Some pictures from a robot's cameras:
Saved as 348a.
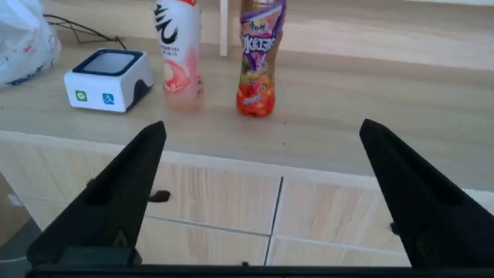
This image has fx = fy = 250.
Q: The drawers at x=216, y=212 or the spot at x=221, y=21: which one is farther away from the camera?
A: The spot at x=221, y=21
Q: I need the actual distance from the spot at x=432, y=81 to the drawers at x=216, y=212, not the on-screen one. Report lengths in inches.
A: About 22.5 inches
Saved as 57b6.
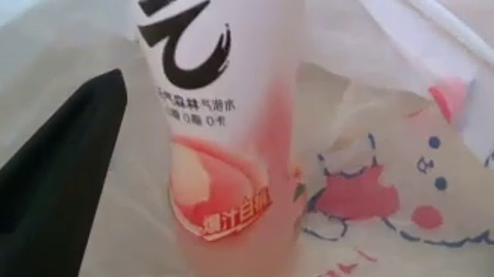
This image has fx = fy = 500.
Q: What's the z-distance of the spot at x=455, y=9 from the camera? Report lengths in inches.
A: About 9.3 inches
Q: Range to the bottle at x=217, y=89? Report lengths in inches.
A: About 7.1 inches
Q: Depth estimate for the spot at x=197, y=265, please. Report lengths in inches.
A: About 9.4 inches
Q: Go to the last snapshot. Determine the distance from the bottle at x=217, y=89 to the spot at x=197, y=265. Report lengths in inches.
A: About 3.8 inches
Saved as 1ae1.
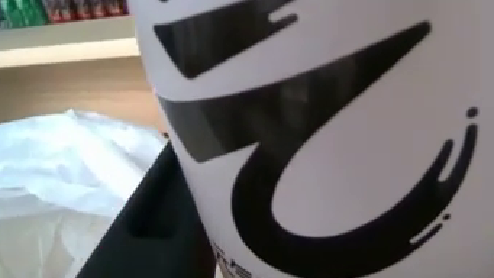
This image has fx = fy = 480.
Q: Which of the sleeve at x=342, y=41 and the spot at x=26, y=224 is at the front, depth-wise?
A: The sleeve at x=342, y=41
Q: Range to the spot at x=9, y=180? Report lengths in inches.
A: About 15.7 inches
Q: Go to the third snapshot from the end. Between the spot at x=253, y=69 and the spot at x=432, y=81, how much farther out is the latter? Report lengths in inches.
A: About 8.8 inches
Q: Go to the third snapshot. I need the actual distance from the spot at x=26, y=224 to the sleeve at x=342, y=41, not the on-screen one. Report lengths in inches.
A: About 16.8 inches
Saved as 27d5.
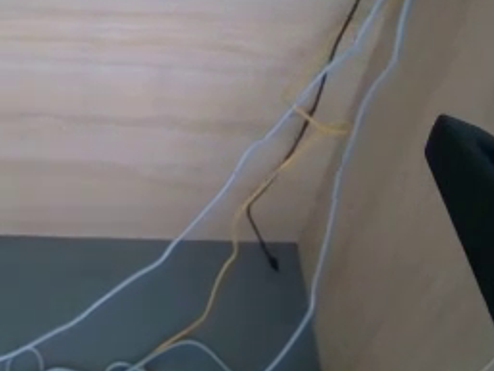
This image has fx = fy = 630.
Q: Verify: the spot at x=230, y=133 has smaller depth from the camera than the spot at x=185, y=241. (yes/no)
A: Yes
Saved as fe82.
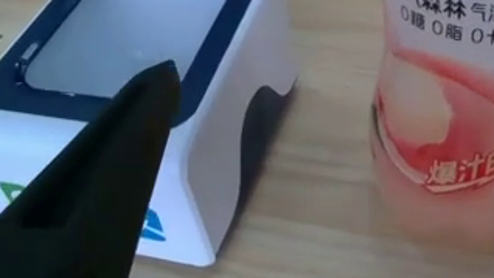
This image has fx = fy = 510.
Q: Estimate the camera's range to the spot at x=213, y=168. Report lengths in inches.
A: About 7.1 inches
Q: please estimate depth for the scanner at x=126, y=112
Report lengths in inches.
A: About 4.2 inches
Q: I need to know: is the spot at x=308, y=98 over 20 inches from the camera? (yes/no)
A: No
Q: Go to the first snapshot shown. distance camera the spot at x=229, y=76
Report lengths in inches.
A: About 21.5 inches
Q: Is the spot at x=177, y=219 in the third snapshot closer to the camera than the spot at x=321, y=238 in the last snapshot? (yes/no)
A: Yes
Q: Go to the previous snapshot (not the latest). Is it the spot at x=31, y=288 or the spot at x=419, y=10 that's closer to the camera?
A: The spot at x=419, y=10
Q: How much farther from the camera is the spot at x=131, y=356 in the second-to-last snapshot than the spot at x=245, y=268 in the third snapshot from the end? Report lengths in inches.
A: 39.1 inches
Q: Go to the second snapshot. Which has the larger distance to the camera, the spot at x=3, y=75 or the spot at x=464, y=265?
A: The spot at x=464, y=265
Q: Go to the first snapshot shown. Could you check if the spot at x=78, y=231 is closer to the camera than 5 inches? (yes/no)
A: Yes
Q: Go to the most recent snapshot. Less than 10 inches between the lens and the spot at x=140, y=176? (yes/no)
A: Yes
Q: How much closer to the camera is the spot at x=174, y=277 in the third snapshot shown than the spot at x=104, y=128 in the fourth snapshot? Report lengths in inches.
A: 36.6 inches
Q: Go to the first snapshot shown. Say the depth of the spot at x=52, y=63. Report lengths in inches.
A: About 21.6 inches
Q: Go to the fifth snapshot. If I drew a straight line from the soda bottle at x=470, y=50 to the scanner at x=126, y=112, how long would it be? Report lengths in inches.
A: About 3.1 inches
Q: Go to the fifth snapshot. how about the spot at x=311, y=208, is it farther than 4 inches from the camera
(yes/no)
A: Yes
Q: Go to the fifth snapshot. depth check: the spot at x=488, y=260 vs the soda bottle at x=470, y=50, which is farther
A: The spot at x=488, y=260
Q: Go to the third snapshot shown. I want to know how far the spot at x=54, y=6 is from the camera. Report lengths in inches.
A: About 72.5 inches
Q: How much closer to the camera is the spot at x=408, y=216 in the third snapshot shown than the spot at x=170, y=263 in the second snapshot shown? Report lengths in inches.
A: 7.6 inches
